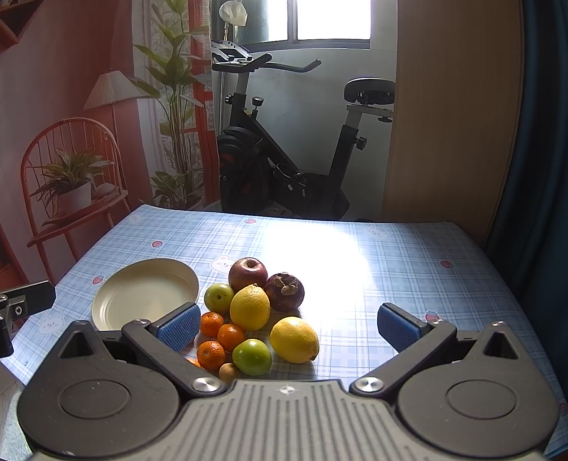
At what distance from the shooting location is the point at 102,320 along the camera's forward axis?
0.352m

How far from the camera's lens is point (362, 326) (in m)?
0.374

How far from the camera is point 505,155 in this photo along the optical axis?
481 millimetres

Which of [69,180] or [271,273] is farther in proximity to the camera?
[69,180]

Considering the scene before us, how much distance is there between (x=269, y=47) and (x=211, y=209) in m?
1.019

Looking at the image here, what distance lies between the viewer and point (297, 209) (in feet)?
4.198

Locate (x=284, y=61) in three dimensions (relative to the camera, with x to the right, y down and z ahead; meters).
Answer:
(-0.001, -0.885, 1.266)

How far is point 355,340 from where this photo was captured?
1.163 ft

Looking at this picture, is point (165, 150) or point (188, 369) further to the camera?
point (165, 150)

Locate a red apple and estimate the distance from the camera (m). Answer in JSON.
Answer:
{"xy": [247, 274], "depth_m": 0.403}

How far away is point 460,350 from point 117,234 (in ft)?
2.349

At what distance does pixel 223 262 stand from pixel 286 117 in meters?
1.153

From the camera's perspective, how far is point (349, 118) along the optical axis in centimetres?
98.0

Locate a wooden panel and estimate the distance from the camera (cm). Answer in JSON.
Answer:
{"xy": [453, 110], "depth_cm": 51.6}

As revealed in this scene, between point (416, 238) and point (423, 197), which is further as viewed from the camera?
point (423, 197)

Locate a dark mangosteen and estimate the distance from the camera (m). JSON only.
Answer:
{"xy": [285, 291], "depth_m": 0.375}

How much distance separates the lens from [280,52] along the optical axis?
4.085 ft

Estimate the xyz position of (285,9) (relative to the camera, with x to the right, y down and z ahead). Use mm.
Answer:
(3, -1301, 1248)

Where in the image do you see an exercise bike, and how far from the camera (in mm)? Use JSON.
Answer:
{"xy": [265, 141], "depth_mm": 1245}

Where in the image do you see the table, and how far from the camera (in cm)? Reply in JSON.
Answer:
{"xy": [401, 274], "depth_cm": 47.0}

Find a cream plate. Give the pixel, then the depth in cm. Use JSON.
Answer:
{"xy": [141, 292], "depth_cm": 43.2}

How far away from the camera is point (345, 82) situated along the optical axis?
1.178 m

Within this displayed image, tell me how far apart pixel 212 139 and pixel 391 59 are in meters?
0.916
